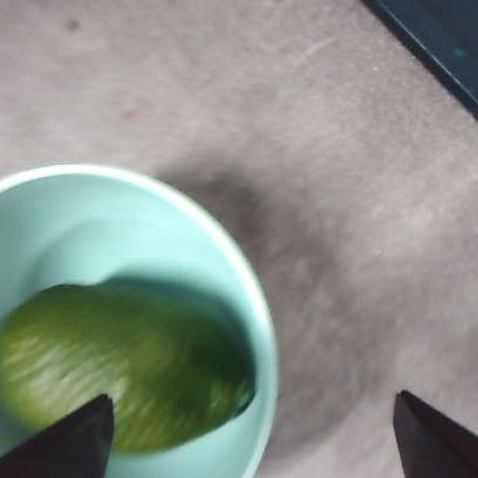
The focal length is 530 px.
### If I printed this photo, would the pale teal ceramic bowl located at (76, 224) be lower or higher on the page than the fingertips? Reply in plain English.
In the photo, the pale teal ceramic bowl located at (76, 224) appears higher than the fingertips.

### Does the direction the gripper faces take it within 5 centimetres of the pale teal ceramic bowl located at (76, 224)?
nope

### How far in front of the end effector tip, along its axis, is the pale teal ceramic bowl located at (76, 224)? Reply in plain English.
Depth-wise, along the approach, the pale teal ceramic bowl located at (76, 224) lies in front of the fingers by 78 millimetres.

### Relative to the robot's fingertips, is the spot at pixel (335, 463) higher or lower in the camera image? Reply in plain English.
The spot at pixel (335, 463) is lower in the camera image.

